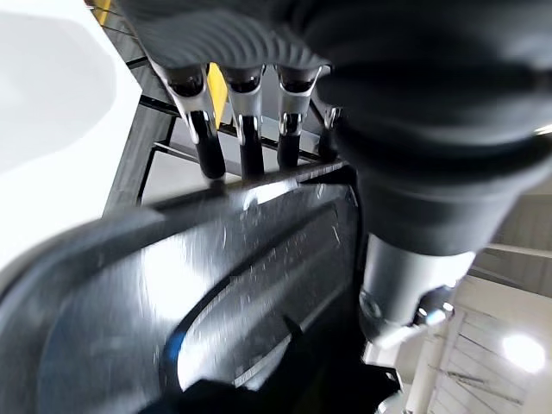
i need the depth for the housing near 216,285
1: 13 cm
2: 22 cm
1

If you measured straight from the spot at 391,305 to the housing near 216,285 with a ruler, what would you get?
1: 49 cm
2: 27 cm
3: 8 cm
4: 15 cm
3

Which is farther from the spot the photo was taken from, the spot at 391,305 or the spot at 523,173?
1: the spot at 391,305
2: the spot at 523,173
1

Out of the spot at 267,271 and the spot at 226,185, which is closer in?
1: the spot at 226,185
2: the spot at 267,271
1

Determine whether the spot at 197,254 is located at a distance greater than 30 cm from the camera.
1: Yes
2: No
2

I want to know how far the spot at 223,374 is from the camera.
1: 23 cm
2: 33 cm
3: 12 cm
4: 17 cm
3

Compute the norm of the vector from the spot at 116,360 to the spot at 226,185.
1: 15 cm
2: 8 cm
2

